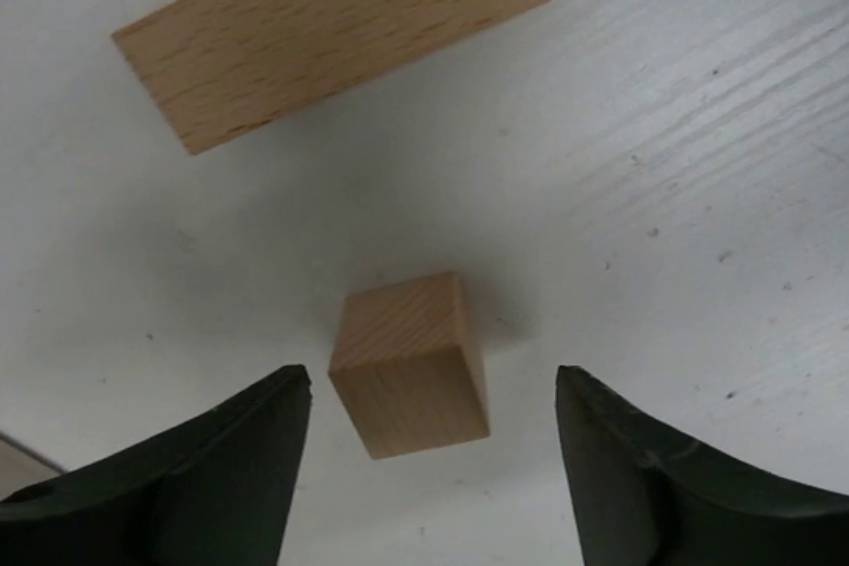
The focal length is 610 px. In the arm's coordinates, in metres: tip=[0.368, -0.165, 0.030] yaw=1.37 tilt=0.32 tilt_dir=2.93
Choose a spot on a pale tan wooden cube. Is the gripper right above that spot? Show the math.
Pale tan wooden cube: pixel (408, 377)
Where the gripper would land: (428, 378)
Error right in the image ≈ -0.004 m
Error up in the image ≈ 0.011 m
Image right, in the arm's axes = (cos(yaw), sin(yaw)) = (cos(1.37), sin(1.37)) = (0.199, 0.980)
Image up, in the arm's axes = (-sin(yaw), cos(yaw)) = (-0.980, 0.199)
Move = error right × image right + error up × image up = -0.004 × (0.199, 0.980) + 0.011 × (-0.980, 0.199) = (-0.012, -0.002) m
Goal = tip + move = (0.368, -0.165) + (-0.012, -0.002) = (0.356, -0.167) m
Distance to move = √((-0.012)² + (-0.002)²) = 0.012 m
Lined up (within 0.02 m)? 0.012 < 0.02, so yes
